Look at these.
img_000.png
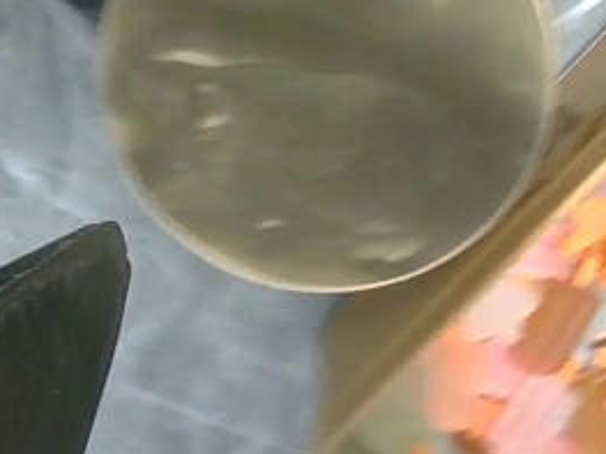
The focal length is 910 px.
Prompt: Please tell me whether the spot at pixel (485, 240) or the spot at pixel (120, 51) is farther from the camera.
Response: spot at pixel (485, 240)

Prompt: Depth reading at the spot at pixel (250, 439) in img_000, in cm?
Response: 26.7

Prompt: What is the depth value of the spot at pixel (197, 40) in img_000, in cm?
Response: 15.8

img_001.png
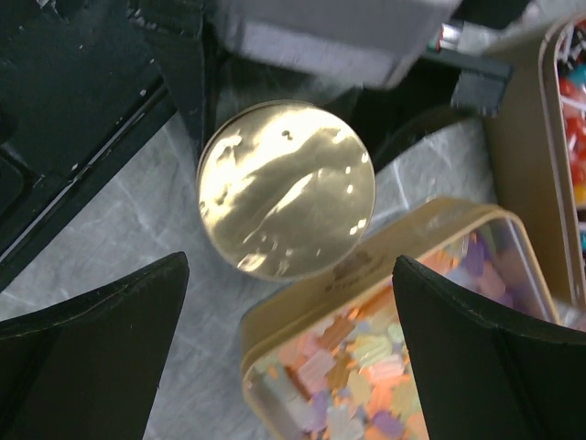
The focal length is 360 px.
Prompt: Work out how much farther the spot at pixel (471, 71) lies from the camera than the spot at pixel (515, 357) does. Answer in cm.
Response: 5.9

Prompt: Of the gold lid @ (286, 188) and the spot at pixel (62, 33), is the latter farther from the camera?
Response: yes

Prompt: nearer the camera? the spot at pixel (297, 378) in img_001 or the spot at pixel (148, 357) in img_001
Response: spot at pixel (148, 357) in img_001

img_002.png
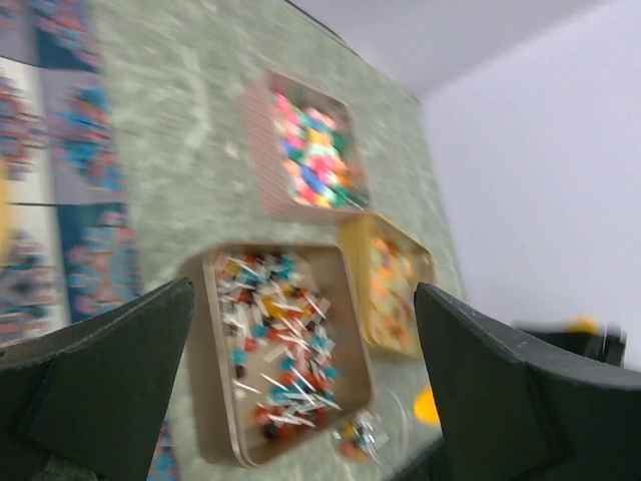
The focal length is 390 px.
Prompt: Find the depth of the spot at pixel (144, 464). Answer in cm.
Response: 11.0

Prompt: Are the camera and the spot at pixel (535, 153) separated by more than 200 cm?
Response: no

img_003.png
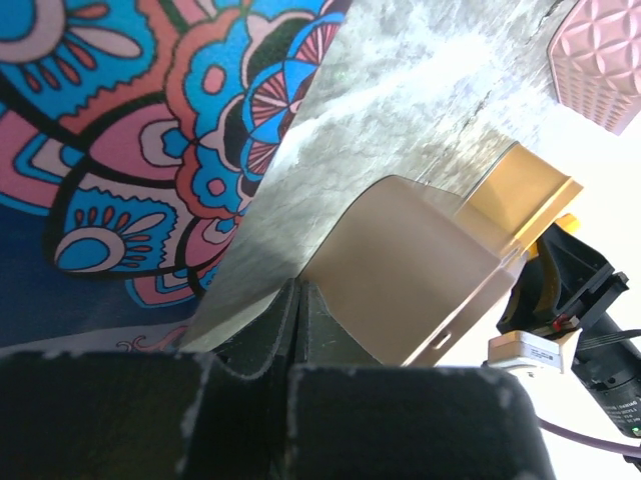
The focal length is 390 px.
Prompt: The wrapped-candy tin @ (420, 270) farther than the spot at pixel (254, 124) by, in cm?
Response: 6.8

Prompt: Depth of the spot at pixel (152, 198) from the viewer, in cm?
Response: 6.6

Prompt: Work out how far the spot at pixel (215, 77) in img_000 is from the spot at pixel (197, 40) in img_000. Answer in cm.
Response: 0.7

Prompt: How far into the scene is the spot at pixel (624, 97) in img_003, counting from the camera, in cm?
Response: 18.4

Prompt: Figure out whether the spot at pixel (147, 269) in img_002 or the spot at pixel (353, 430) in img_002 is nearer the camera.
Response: spot at pixel (147, 269) in img_002

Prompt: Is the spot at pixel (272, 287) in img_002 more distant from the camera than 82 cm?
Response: no

